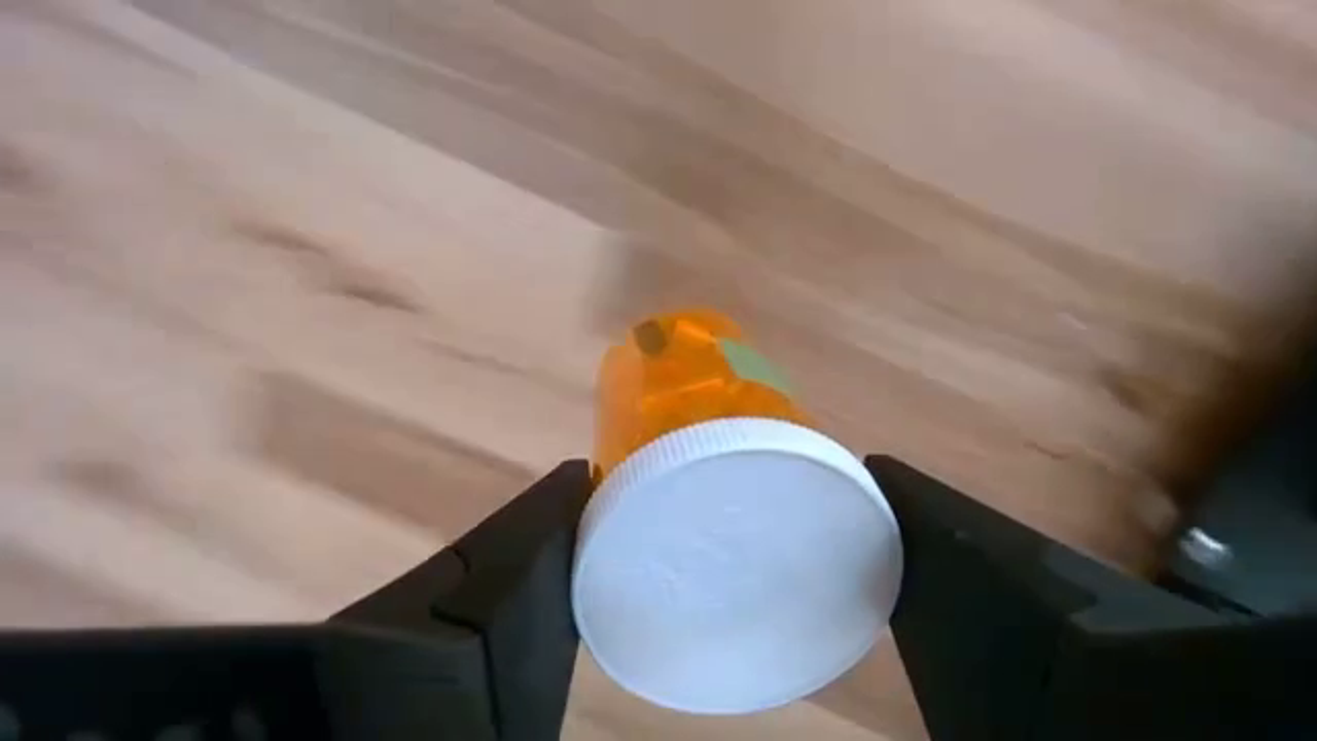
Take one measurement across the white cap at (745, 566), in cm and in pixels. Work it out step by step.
Real span: about 4.2 cm
Edge pixels: (575, 566), (900, 566)
Span in pixels = 900 - 575 = 325 px
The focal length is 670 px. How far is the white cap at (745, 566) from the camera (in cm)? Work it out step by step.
Distance from the camera = focal length * real span / span in pixels = 670 * 4.2 / 325 = 8.7 cm
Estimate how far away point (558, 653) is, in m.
0.082
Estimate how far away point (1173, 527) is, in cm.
21.2
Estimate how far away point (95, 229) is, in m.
0.219
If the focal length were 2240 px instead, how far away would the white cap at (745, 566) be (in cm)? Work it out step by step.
Distance from the camera = focal length * real span / span in pixels = 2240 * 4.2 / 325 = 28.9 cm
